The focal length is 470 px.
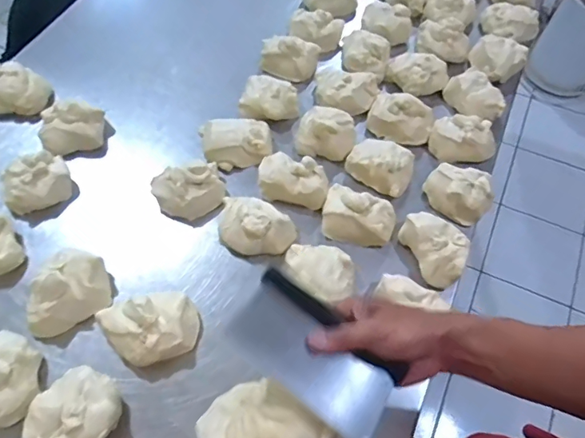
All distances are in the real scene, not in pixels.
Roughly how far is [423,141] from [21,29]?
1.382 m

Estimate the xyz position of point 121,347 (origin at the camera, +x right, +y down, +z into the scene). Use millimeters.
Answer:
(-216, 162, 597)

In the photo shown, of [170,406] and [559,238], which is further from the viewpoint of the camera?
[559,238]

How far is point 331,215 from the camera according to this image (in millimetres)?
690

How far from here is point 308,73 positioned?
0.884 m

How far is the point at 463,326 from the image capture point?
428mm

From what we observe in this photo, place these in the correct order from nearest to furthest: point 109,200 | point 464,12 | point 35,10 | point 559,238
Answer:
1. point 109,200
2. point 464,12
3. point 35,10
4. point 559,238

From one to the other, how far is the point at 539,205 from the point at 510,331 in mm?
1518

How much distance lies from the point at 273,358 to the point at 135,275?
37.4cm

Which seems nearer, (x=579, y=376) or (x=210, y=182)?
(x=579, y=376)

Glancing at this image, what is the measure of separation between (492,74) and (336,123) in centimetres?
33.1

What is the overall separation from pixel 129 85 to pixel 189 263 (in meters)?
0.408

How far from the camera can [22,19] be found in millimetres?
1496

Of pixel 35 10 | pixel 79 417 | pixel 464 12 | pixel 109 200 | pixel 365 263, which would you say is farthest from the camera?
pixel 35 10

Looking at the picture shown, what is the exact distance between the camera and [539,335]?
417 millimetres

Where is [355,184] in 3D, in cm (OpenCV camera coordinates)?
(10.1, -5.6, 76.3)

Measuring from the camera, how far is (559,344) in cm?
41.2

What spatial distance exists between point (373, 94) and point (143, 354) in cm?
56.8

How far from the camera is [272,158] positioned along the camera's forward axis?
2.434ft

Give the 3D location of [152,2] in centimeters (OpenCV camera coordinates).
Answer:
(-33.7, -52.0, 113.6)

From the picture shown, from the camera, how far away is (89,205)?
0.757 meters

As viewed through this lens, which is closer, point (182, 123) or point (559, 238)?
point (182, 123)

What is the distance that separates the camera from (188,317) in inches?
24.55
